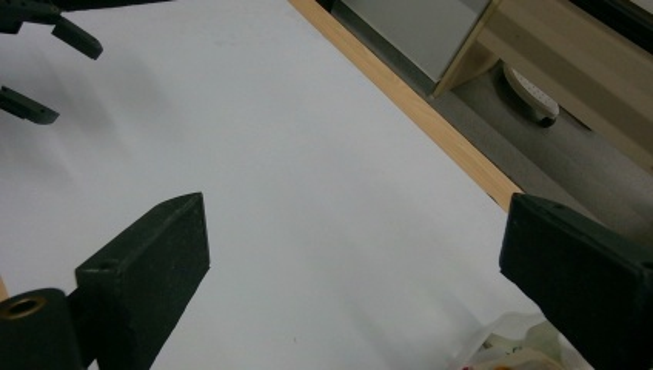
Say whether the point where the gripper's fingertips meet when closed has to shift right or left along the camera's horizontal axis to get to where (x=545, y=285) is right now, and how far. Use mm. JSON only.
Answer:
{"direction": "right", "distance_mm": 45}

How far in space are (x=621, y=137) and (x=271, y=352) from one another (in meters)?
1.422

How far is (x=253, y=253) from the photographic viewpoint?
33.3 cm

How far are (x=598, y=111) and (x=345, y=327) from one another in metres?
1.343

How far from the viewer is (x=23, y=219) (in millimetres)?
297

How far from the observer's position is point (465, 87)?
174.1cm

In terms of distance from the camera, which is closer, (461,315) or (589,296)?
(589,296)

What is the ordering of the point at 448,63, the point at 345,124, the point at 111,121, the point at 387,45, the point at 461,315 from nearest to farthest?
the point at 461,315, the point at 111,121, the point at 345,124, the point at 448,63, the point at 387,45

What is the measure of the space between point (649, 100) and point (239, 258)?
139.0 centimetres

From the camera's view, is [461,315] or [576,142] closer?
[461,315]

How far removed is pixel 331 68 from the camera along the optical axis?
53.7 cm

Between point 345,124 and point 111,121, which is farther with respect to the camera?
point 345,124

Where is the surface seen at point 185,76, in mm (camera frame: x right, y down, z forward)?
(-188, -145, 446)

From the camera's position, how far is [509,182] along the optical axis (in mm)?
520

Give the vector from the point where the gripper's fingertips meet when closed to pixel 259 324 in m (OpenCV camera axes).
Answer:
(-0.068, 0.118, 0.185)

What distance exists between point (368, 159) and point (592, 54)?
1.157 metres

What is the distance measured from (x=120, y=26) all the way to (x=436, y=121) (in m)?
0.497

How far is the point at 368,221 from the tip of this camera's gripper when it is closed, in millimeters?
283

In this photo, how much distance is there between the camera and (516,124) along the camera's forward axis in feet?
5.449

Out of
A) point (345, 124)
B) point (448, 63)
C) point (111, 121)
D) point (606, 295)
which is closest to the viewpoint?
point (606, 295)

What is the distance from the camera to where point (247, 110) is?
440 mm

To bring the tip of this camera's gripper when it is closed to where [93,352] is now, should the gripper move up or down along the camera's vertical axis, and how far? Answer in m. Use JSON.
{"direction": "down", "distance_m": 0.025}

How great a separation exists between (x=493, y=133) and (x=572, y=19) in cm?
55.4

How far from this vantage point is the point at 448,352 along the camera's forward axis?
1.074 ft

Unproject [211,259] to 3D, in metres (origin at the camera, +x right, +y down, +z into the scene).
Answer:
(-0.109, 0.072, 0.318)

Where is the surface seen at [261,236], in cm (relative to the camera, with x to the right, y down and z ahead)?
(-6.7, 5.4, 34.5)

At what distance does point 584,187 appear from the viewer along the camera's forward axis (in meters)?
1.517
